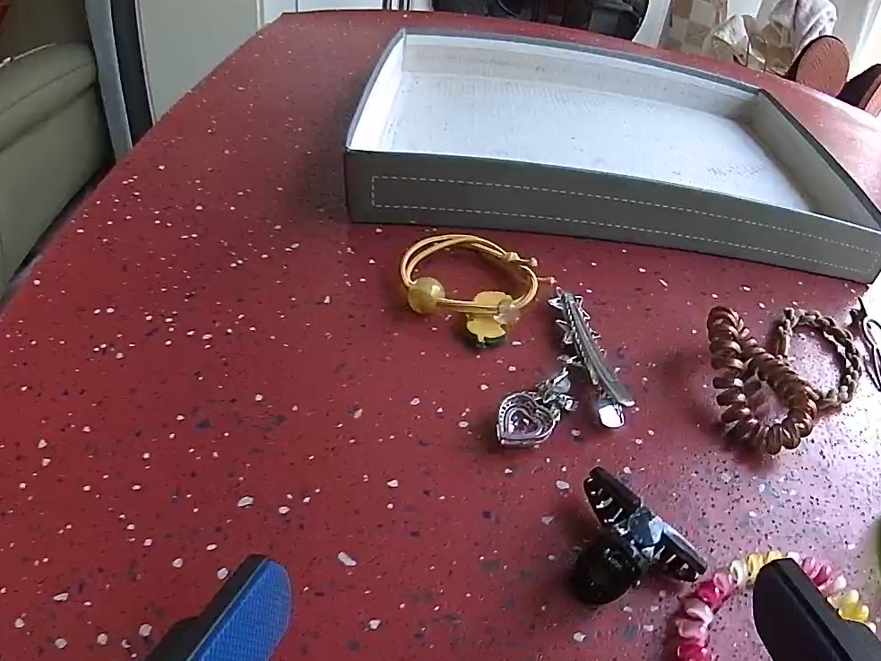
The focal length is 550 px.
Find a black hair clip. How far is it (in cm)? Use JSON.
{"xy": [634, 542], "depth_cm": 13.8}
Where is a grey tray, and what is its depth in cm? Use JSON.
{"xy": [470, 129], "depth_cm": 29.5}
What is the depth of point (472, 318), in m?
0.199
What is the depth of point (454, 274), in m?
0.219
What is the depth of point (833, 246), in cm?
25.1
